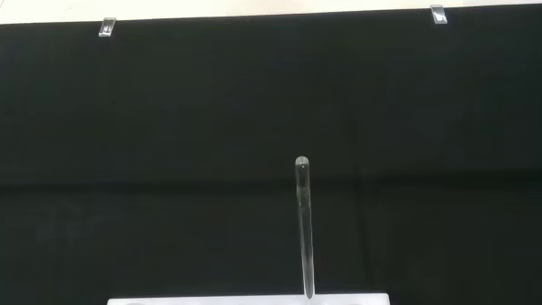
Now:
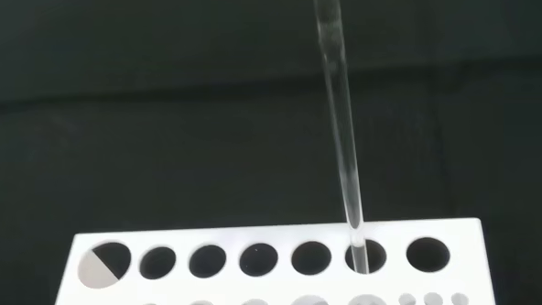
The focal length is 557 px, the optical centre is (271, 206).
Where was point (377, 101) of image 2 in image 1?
[320, 200]
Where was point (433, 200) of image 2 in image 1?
[359, 277]
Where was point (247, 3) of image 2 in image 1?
[220, 116]
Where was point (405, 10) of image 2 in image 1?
[339, 132]
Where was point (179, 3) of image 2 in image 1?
[165, 112]
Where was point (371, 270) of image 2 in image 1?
out of view
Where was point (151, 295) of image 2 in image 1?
out of view
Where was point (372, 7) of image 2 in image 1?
[315, 127]
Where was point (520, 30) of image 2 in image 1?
[421, 153]
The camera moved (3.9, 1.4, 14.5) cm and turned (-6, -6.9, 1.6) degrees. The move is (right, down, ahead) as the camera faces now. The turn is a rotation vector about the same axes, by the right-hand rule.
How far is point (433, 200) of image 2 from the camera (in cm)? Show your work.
Match in image 1: (359, 277)
Lens distortion: small
Without the rotation = (359, 277) rotated by (6, 6.9, -1.6) degrees = (430, 216)
Shift in y = 216 - 200 = 16 px
Pixels from centre = 216 - 206 = 10 px
Depth = (focal length * move down - pixels from centre * move ahead) / shift = (557 * 1.4 - 10 * 14.5) / 16 = (779.8 - 145) / 16 = 634.8 / 16 = 39.7 cm
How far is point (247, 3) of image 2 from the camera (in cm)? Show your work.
Match in image 1: (220, 116)
Lens distortion: small
Without the rotation = (220, 116) rotated by (6, 6.9, -1.6) degrees = (284, 56)
Shift in y = 56 - 3 = 53 px
Pixels from centre = 56 - 206 = -150 px
Depth = (focal length * move down - pixels from centre * move ahead) / shift = (557 * 1.4 - (-150) * 14.5) / 53 = (779.8 - (-2175)) / 53 = 2954.8 / 53 = 55.8 cm
